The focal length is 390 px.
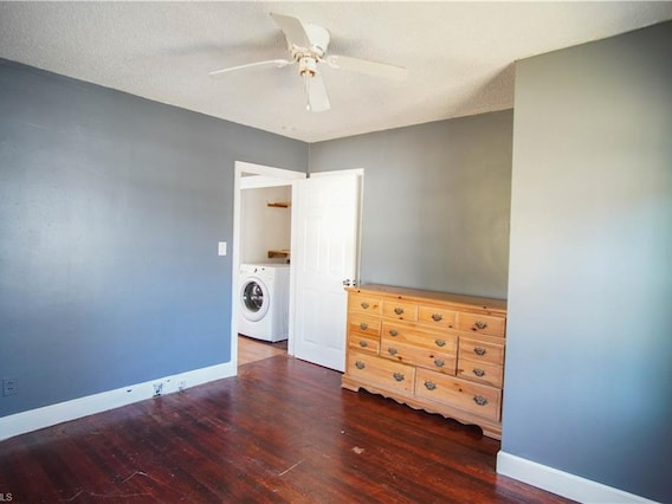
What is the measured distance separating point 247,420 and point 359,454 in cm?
89

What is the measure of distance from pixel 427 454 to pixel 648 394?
1.25 metres

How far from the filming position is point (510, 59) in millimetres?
2253

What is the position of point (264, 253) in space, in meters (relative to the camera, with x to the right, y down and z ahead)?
(-1.07, 0.03, 5.93)

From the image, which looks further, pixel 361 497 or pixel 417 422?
pixel 417 422

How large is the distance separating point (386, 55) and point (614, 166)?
1.34 m

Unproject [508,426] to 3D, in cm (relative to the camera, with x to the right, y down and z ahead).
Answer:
(100, 102, 228)

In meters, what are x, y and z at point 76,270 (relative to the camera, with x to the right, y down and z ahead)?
(-1.84, 0.13, 2.82)

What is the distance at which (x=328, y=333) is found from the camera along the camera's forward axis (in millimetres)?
4150

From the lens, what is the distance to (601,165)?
2.00 metres

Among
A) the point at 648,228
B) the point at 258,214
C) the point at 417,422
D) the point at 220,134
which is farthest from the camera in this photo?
the point at 258,214

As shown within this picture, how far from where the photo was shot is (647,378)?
188cm

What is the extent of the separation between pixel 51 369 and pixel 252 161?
2352mm

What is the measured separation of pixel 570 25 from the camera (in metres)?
1.87

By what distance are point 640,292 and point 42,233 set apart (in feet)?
11.6

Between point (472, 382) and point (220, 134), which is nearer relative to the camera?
point (472, 382)

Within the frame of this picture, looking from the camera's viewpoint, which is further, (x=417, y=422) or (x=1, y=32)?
(x=417, y=422)

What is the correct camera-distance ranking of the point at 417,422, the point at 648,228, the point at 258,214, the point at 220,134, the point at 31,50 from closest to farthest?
1. the point at 648,228
2. the point at 31,50
3. the point at 417,422
4. the point at 220,134
5. the point at 258,214

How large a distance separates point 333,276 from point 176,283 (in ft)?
5.01

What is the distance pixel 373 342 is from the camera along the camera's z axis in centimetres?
337

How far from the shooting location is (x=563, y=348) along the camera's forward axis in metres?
2.10

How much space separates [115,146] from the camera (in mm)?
2982

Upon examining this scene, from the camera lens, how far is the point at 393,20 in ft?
6.18
